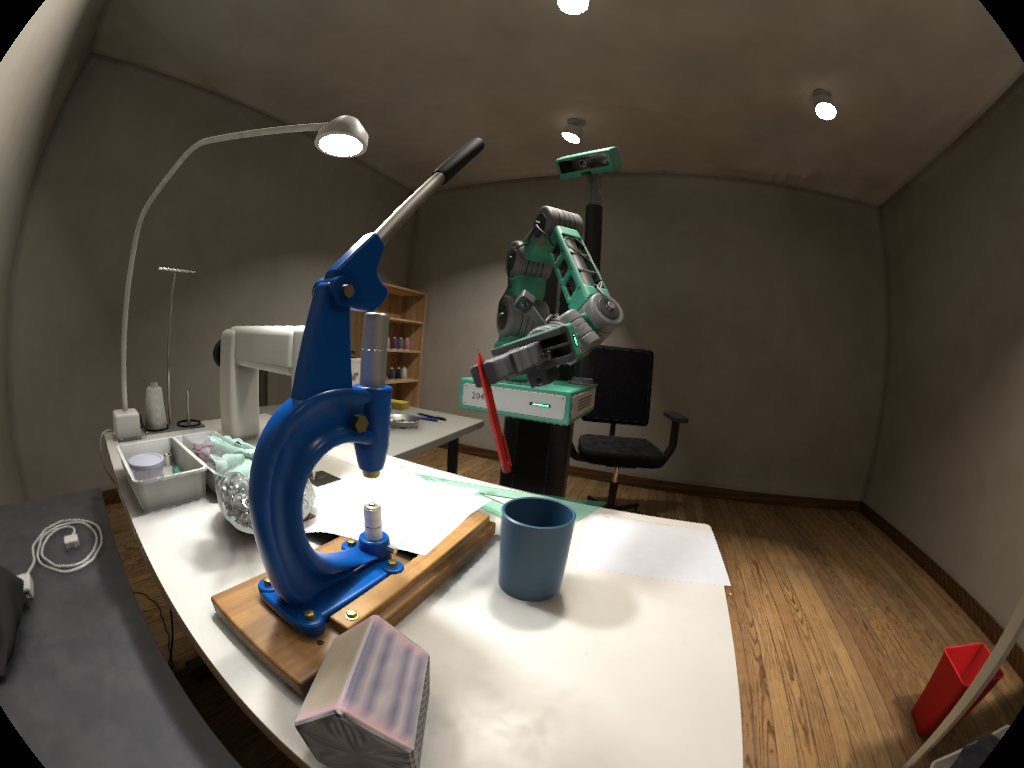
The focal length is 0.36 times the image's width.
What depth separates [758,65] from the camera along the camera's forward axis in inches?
41.20

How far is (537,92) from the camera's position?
1.75 meters

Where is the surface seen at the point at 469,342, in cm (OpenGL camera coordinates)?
(-39.3, 38.4, -333.9)

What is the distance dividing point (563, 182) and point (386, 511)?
3.20m

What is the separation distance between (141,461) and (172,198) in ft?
7.02

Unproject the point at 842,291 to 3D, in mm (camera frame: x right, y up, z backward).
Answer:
(2653, 742, -2005)

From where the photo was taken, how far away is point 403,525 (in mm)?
413

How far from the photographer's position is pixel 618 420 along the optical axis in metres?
2.23

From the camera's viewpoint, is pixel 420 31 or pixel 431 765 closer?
pixel 431 765

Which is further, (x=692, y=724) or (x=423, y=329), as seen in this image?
(x=423, y=329)

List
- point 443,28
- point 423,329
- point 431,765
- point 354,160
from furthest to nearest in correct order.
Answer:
point 423,329, point 354,160, point 443,28, point 431,765

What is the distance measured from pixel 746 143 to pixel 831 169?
0.77m

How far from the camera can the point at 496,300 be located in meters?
3.21

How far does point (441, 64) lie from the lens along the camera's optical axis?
149.4cm

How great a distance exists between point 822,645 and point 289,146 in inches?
167.62

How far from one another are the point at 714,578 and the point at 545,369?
34.8 centimetres

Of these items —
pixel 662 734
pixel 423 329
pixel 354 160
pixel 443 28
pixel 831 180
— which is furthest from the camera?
pixel 423 329

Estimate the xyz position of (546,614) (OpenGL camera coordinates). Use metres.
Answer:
(0.033, -0.221, -0.300)

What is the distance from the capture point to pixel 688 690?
7.47 inches

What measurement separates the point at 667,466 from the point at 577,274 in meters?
2.47

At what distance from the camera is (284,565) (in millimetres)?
216

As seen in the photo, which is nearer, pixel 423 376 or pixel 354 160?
pixel 354 160

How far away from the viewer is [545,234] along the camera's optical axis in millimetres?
756
